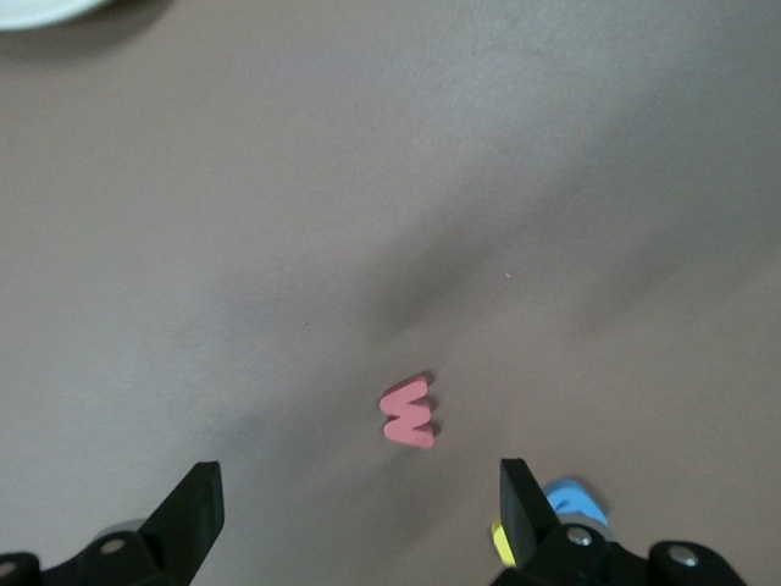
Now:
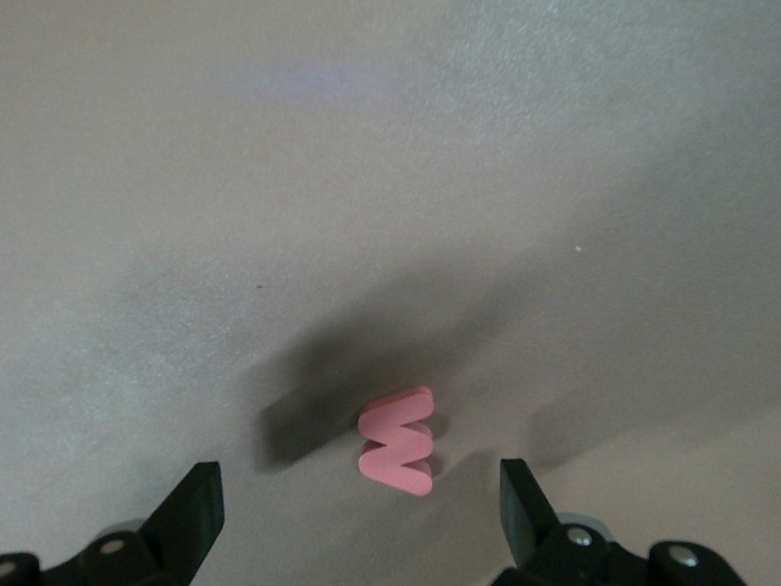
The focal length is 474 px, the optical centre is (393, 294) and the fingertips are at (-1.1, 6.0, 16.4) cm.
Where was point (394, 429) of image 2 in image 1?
[404, 405]
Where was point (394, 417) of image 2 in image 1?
[404, 397]
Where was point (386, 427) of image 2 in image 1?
[398, 405]
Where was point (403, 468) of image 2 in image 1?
[413, 431]
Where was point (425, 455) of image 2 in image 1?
[426, 421]
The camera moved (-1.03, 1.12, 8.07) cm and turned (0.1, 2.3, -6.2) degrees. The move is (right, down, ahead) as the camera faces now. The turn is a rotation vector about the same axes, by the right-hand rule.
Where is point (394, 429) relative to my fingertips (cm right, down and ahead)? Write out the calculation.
Same point in image 1: (404, 405)
Lens distortion: small
With the camera's turn undone = (404, 405) rotated by (-0.1, -2.3, 6.2) degrees = (373, 405)
Shift in y = 405 - 429 = -24 px
Pixels from centre = 405 - 294 = 111 px
Depth = (focal length * move down - pixels from centre * move ahead) / shift = (474 * 1.12 - 111 * 8.07) / (-24) = (530.88 - 895.77) / (-24) = -364.89 / (-24) = 15.2 cm
Right of the camera = (x - centre x) * depth / focal length = (394 - 393) * 15.2 / 474 = 0.0 cm
Down from the camera = (y - centre y) * depth / focal length = (429 - 294) * 15.2 / 474 = 4.3 cm
Offset = (right, down, depth) - fingertips = (0.0, 4.3, 15.2) - (-1.1, 6.0, 16.4) = (1.1, -1.7, -1.2) cm
Would the fingertips close on that exact spot? maybe
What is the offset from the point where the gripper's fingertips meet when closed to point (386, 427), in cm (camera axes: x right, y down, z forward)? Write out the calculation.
Same point in image 1: (398, 405)
Lens distortion: small, but the parallax is too slight for a reliable depth
Estimated depth ~ 15.3 cm
Right of the camera = (x - centre x) * depth / focal length = (386 - 393) * 15.3 / 474 = -0.2 cm
Down from the camera = (y - centre y) * depth / focal length = (427 - 294) * 15.3 / 474 = 4.3 cm
Offset = (right, down, depth) - fingertips = (-0.2, 4.3, 15.3) - (-1.1, 6.0, 16.4) = (0.9, -1.7, -1.1) cm
Would the fingertips close on that exact spot? maybe
